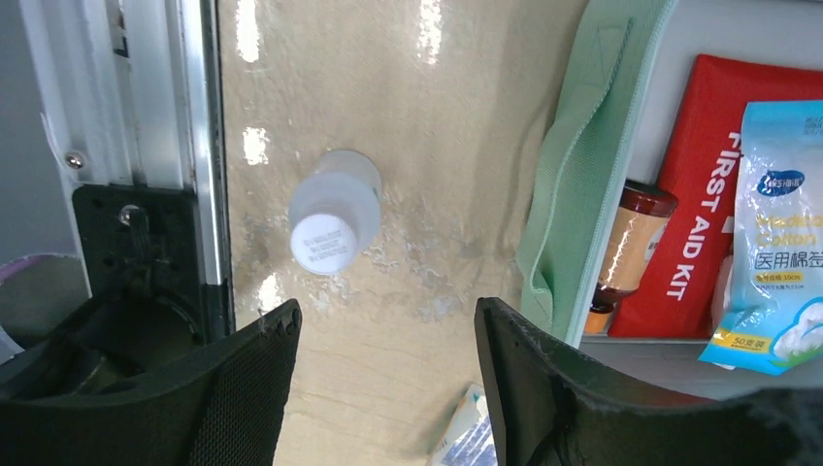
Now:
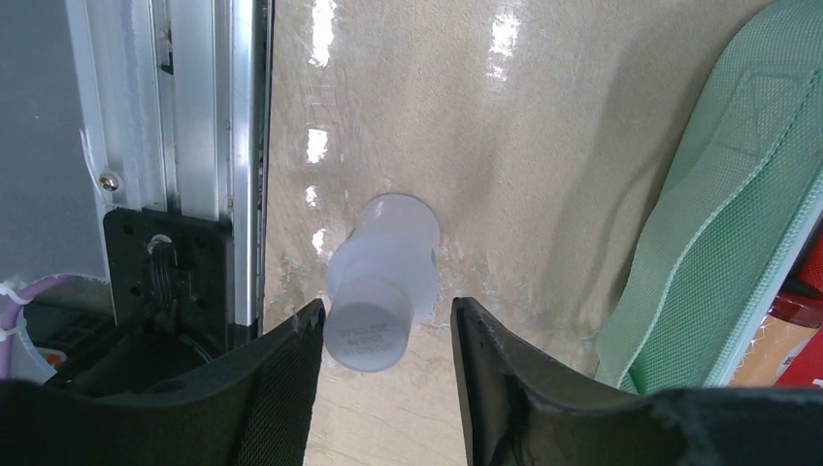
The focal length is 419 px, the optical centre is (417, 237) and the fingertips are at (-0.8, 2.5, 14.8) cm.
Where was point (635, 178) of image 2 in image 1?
[532, 119]
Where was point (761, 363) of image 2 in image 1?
[633, 250]
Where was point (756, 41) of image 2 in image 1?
[601, 2]
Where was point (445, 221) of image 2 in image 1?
[385, 170]
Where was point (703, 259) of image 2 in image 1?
[573, 175]
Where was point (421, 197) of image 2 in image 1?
[362, 151]
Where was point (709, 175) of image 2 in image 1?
[576, 107]
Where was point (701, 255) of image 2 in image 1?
[572, 172]
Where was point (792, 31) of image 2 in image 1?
out of view
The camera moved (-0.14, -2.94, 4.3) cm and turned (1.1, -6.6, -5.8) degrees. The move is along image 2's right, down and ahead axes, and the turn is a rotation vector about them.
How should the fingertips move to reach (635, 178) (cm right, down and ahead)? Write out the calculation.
Match in image 1: (532, 119)
Lens distortion: small
With the camera's turn undone = (532, 119) rotated by (-1.1, 6.6, 5.8) degrees = (597, 138)
Shift in y = 138 - 178 = -40 px
Pixels from centre = 138 - 237 = -99 px
Depth = (focal length * move down - pixels from centre * move ahead) / shift = (419 * (-2.94) - (-99) * 4.3) / (-40) = (-1231.86 - (-425.7)) / (-40) = -806.16 / (-40) = 20.2 cm
Right of the camera = (x - centre x) * depth / focal length = (635 - 417) * 20.2 / 419 = 10.5 cm
Down from the camera = (y - centre y) * depth / focal length = (178 - 237) * 20.2 / 419 = -2.8 cm
Offset = (right, down, depth) - fingertips = (10.5, -2.8, 20.2) - (-0.8, 2.5, 14.8) = (11.3, -5.3, 5.4) cm
If I closed now, would that point be between the fingertips? no
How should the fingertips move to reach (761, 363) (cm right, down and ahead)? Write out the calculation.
Match in image 1: (633, 250)
Lens distortion: small
With the camera's turn undone = (633, 250) rotated by (-1.1, 6.6, 5.8) degrees = (695, 285)
Shift in y = 285 - 363 = -78 px
Pixels from centre = 285 - 237 = 48 px
Depth = (focal length * move down - pixels from centre * move ahead) / shift = (419 * (-2.94) - 48 * 4.3) / (-78) = (-1231.86 - 206.4) / (-78) = -1438.26 / (-78) = 18.4 cm
Right of the camera ≈ 15.3 cm
Down from the camera ≈ 5.7 cm
Offset = (right, down, depth) - fingertips = (15.3, 5.7, 18.4) - (-0.8, 2.5, 14.8) = (16.1, 3.2, 3.6) cm
If I closed now, would that point be between the fingertips? no
